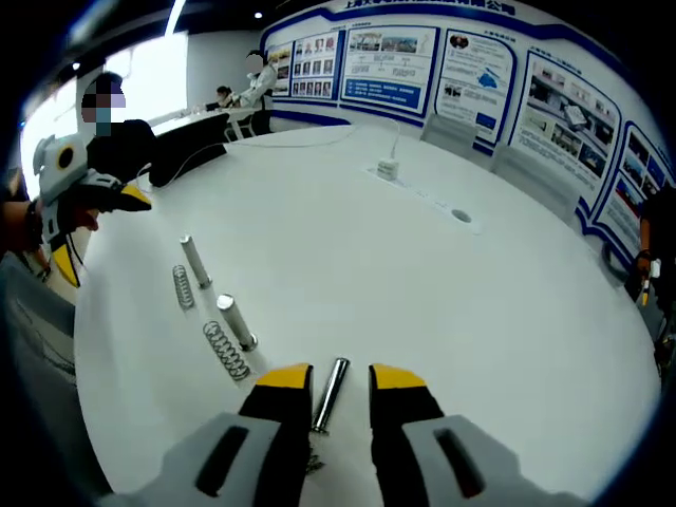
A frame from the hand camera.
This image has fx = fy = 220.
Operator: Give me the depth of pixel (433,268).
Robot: 0.242 metres
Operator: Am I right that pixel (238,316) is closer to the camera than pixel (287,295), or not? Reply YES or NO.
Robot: YES
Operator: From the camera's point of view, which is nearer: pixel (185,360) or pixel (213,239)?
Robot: pixel (185,360)
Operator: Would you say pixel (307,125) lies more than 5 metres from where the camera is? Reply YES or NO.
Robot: NO
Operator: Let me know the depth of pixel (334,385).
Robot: 0.137 metres
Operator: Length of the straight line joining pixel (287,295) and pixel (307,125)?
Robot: 3.408 metres
